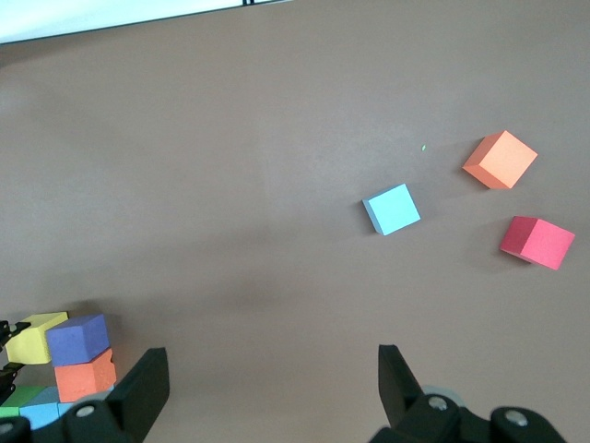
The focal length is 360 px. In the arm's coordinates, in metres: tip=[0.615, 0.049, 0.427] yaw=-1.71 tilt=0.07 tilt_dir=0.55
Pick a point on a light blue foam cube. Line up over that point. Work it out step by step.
Light blue foam cube: at (392, 209)
Going straight down, the gripper lands at: (299, 242)
Error right in the picture ~ 0.137 m
Error up in the picture ~ 0.054 m
Picture right, in the arm's axes = (cos(yaw), sin(yaw)) = (cos(-1.71), sin(-1.71)) = (-0.139, -0.990)
Picture up, in the arm's axes = (-sin(yaw), cos(yaw)) = (0.990, -0.139)
Move = error right * picture right + error up * picture up = 0.137 * (-0.139, -0.990) + 0.054 * (0.990, -0.139) = (0.034, -0.143) m
New position = tip + move = (0.615, 0.049) + (0.034, -0.143) = (0.649, -0.094) m
Length of the move = sqrt(0.034**2 + (-0.143)**2) = 0.147 m
Lined up before moving (within 0.02 m)? 0.147 >= 0.02, so no
